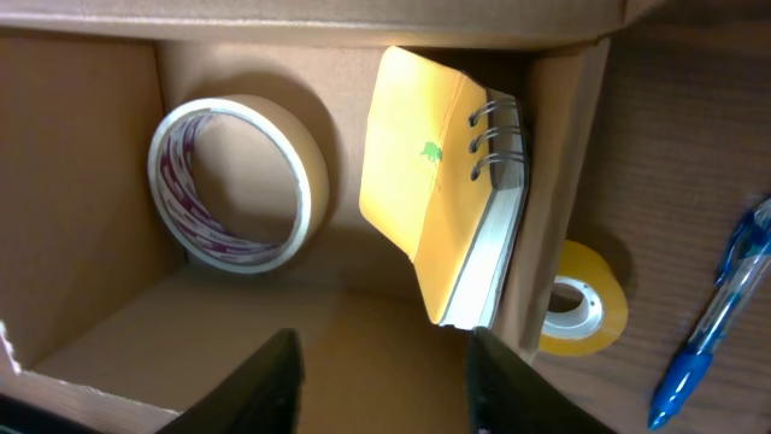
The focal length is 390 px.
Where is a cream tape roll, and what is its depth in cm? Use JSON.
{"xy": [245, 257], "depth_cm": 21.2}
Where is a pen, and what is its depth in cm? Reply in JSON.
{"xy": [745, 263], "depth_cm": 16.7}
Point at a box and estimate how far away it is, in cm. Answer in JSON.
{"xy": [133, 324], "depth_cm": 18.9}
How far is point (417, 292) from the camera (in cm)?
21.7
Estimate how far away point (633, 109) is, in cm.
16.1
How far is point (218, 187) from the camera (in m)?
0.220
